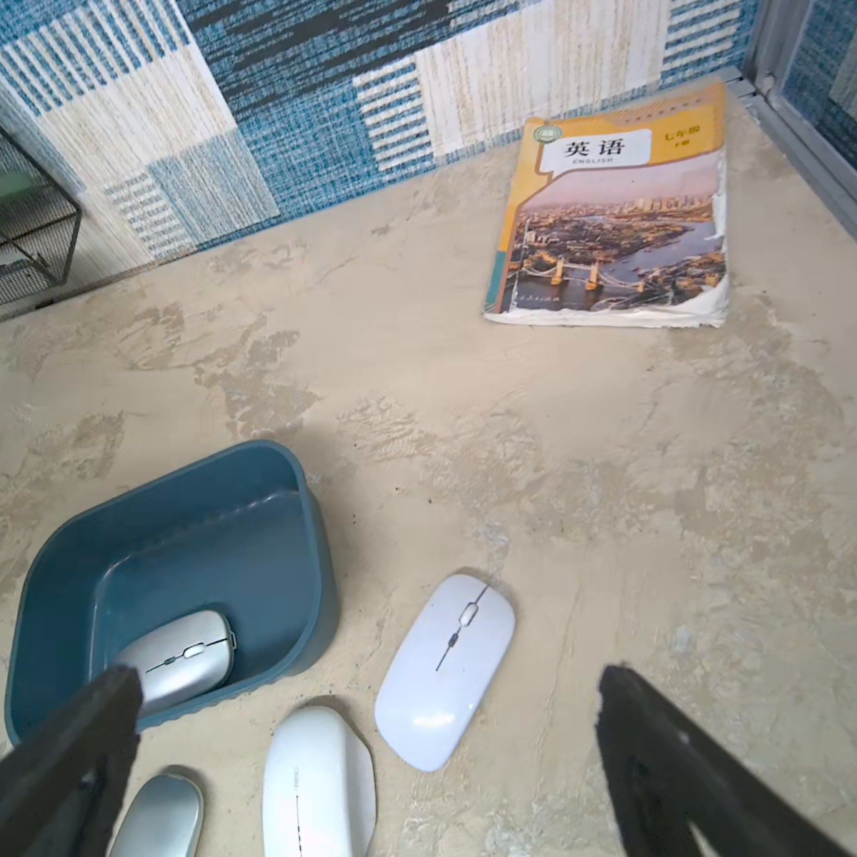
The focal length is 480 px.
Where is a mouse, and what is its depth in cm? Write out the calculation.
Position in the image: (454, 647)
Endpoints: (399, 649), (484, 692)
Size in the image = sqrt((484 - 399)^2 + (692 - 649)^2) = 95 px
True size: about 5.8 cm
Distance from the camera = focal length * true size / size in the image = 480 * 5.8 / 95 = 29.3 cm
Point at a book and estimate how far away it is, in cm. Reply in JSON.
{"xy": [611, 242], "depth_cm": 42.8}
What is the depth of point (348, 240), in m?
0.570
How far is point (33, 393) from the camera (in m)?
0.626
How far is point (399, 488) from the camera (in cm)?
39.5
